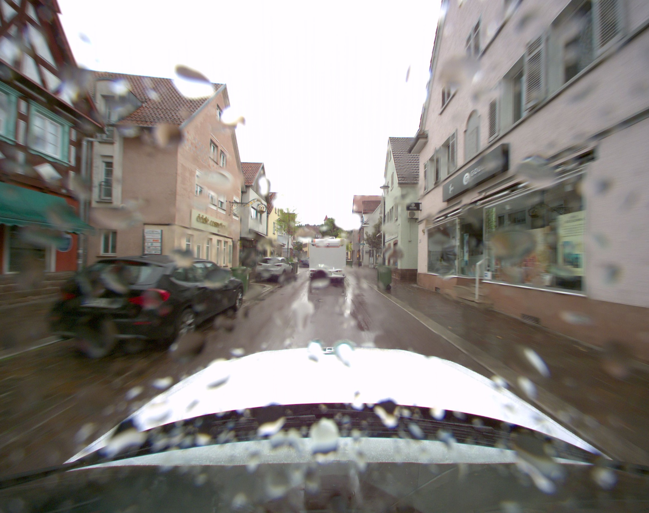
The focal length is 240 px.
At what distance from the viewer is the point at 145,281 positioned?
3.68m

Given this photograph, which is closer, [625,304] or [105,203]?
[625,304]

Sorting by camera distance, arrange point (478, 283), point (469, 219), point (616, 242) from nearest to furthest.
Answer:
point (616, 242)
point (478, 283)
point (469, 219)

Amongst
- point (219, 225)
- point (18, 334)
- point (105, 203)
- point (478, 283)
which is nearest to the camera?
point (18, 334)

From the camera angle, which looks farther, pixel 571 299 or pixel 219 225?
pixel 219 225

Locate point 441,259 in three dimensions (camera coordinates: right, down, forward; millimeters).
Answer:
(5318, 222, 11512)

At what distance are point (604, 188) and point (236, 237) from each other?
20.7m

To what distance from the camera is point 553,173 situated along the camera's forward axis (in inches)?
192

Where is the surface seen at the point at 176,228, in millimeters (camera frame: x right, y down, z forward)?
(-7653, -1340, 12177)

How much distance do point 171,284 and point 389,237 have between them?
61.1 feet

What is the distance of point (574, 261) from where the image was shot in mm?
4512

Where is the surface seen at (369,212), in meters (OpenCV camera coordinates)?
(6.73, -7.05, 40.66)

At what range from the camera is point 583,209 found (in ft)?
13.8

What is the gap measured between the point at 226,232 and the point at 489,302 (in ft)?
55.6

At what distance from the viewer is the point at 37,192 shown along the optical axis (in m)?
7.00

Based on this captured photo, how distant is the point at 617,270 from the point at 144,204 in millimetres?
15959

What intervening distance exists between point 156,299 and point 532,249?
318 inches

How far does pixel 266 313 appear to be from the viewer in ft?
22.3

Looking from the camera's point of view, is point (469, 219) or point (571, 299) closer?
point (571, 299)

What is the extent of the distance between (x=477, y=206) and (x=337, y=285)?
28.1 ft

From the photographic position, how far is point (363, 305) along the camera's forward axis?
7.62m

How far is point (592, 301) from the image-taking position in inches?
158

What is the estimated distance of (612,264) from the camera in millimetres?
3775
